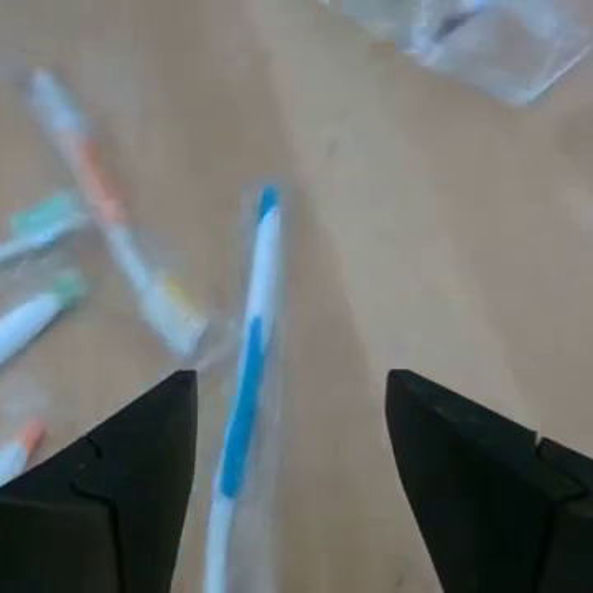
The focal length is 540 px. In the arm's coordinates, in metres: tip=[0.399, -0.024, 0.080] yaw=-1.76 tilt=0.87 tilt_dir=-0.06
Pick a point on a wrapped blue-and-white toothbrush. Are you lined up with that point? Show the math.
Wrapped blue-and-white toothbrush: at (249, 356)
Spot straight below the gripper: (306, 469)
Error right in the picture ≈ -0.018 m
Error up in the picture ≈ 0.040 m
Picture right, in the arm's axes = (cos(yaw), sin(yaw)) = (cos(-1.76), sin(-1.76)) = (-0.188, -0.982)
Picture up, in the arm's axes = (-sin(yaw), cos(yaw)) = (0.982, -0.188)
Move = error right · picture right + error up · picture up = -0.018 · (-0.188, -0.982) + 0.040 · (0.982, -0.188) = (0.043, 0.010) m
New position = tip + move = (0.399, -0.024) + (0.043, 0.010) = (0.442, -0.014) m
Distance to move = √(0.043² + 0.010²) = 0.044 m
Lined up (within 0.02 m)? 0.044 ≥ 0.02, so no
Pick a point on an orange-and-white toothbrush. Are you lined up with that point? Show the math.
Orange-and-white toothbrush: at (106, 208)
Spot straight below the gripper: (306, 469)
Error right in the picture ≈ -0.079 m
Error up in the picture ≈ 0.110 m
Picture right, in the arm's axes = (cos(yaw), sin(yaw)) = (cos(-1.76), sin(-1.76)) = (-0.188, -0.982)
Picture up, in the arm's axes = (-sin(yaw), cos(yaw)) = (0.982, -0.188)
Move = error right · picture right + error up · picture up = -0.079 · (-0.188, -0.982) + 0.110 · (0.982, -0.188) = (0.123, 0.057) m
New position = tip + move = (0.399, -0.024) + (0.123, 0.057) = (0.522, 0.033) m
Distance to move = √(0.123² + 0.057²) = 0.136 m
Lined up (within 0.02 m)? 0.136 ≥ 0.02, so no
